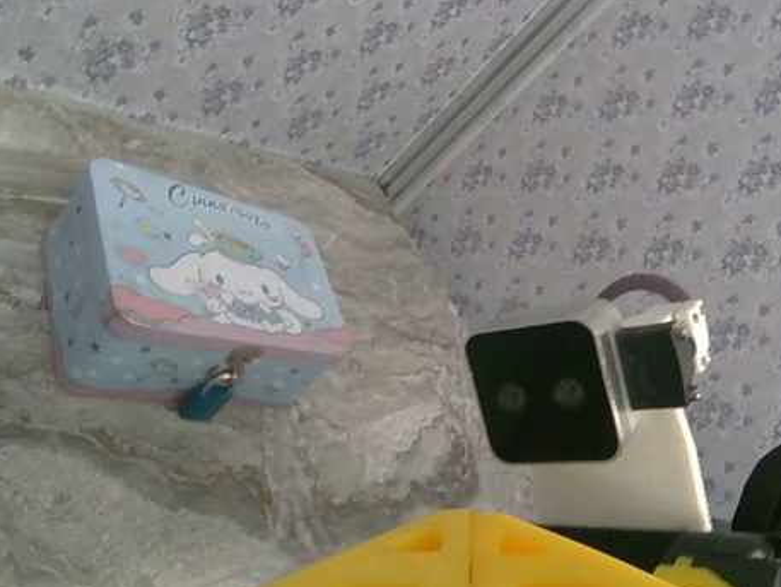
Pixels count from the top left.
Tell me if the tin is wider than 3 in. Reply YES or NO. YES
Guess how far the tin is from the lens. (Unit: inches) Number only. 16
